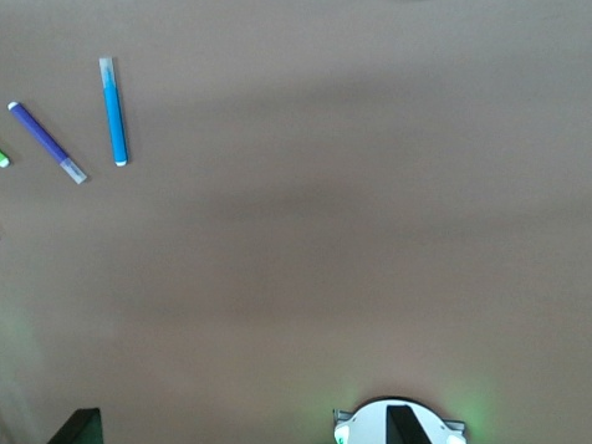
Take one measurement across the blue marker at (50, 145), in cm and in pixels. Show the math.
Physical size ≈ 13.4 cm
Endpoints: (11, 103), (83, 181)
Size in the image = sqrt((83 - 11)^2 + (181 - 103)^2) = 106 px
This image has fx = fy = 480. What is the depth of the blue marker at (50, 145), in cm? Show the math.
Distance = focal length * physical size / size in the image = 480 * 13.4 / 106 = 60.7 cm
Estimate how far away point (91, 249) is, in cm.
70.6
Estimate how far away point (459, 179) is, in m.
0.53
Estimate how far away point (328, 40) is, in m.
0.50
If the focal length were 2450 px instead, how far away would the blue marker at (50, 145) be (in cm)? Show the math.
Distance = focal length * physical size / size in the image = 2450 * 13.4 / 106 = 309.7 cm
